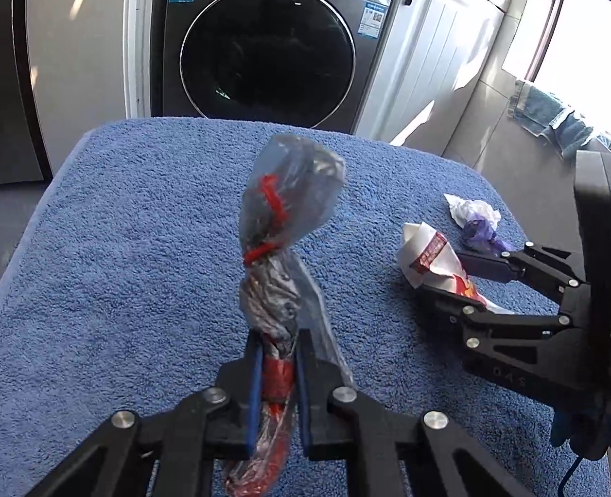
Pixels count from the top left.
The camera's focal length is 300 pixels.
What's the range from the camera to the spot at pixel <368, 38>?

About 681 mm from the camera.

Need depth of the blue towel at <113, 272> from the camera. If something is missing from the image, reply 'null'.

The camera is 171 mm from the blue towel at <113, 272>.

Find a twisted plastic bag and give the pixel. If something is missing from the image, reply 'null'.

<284, 242>

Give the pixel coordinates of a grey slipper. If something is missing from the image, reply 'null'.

null

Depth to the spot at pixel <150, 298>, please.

Estimated at 167 mm.

